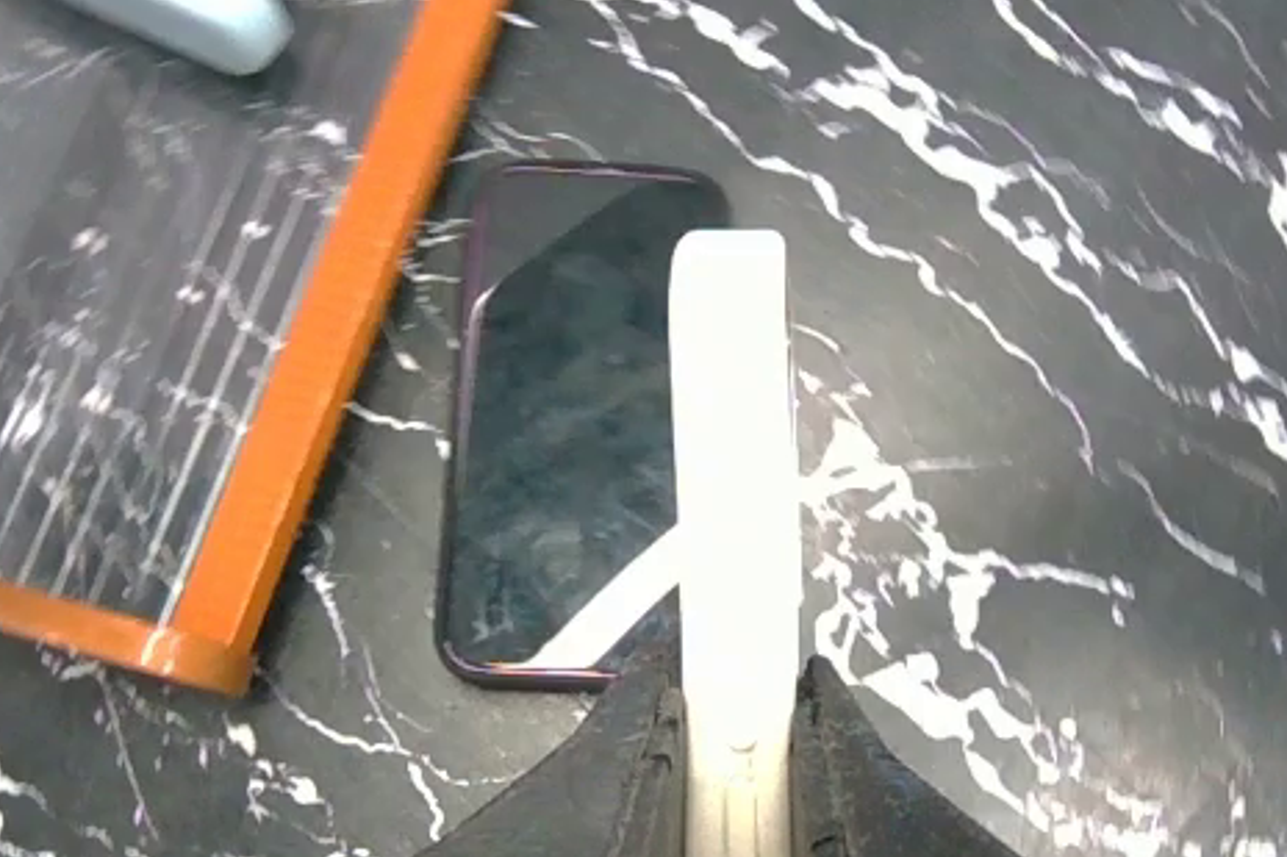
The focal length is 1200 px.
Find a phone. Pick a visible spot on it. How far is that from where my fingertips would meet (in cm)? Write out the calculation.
Where the fingertips would meet: at (738, 676), depth ≈ 14.9 cm
Phone: at (556, 564), depth ≈ 32.1 cm
Ahead = object depth − fingertip depth = 32.1 − 14.9 = 17.2 cm
Right of the fingertips ≈ -5.1 cm
Down from the fingertips ≈ -0.9 cm
Distance = √(ahead² + right² + down²) = √(17.2² + (-5.1)² + (-0.9)²) = 18.0 cm
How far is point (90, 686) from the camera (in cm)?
31.7
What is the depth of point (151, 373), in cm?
33.6
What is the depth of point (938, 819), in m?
0.091
